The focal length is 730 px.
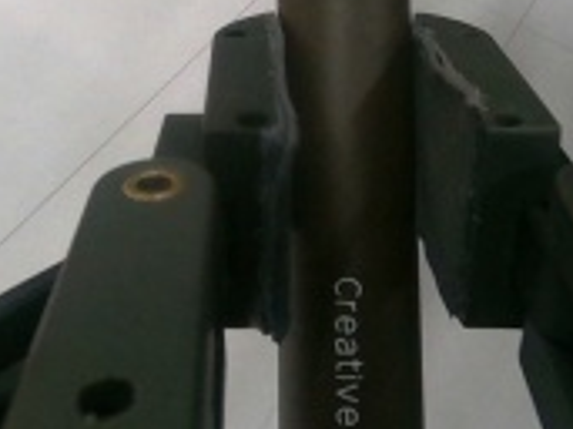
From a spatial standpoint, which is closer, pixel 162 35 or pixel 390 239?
pixel 390 239

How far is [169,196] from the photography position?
0.077 metres

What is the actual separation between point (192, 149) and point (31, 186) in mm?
152

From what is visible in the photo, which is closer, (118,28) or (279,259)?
(279,259)

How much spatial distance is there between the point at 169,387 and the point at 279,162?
1.32 inches

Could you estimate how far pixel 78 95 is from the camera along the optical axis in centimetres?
24.6

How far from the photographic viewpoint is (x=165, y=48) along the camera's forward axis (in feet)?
0.859

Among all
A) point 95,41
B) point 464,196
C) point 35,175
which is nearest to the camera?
point 464,196

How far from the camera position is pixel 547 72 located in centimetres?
27.8

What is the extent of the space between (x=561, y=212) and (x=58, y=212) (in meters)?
0.176

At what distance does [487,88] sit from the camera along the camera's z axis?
0.086m

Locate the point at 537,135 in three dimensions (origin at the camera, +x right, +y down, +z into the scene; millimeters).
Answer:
(28, -9, 80)

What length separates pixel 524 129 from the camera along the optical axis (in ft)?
0.261

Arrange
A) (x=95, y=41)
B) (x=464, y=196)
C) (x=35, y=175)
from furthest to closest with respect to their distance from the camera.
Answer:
(x=95, y=41), (x=35, y=175), (x=464, y=196)

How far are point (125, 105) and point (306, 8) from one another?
0.533 feet

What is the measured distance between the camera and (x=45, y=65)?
251mm

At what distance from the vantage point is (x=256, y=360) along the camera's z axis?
206 millimetres

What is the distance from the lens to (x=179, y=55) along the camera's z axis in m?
0.261

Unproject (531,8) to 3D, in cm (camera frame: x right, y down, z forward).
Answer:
(10.3, -8.6, 29.7)

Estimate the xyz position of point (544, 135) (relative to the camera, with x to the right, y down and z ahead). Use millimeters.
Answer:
(29, -9, 80)

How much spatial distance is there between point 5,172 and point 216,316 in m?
0.181

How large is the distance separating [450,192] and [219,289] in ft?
0.107
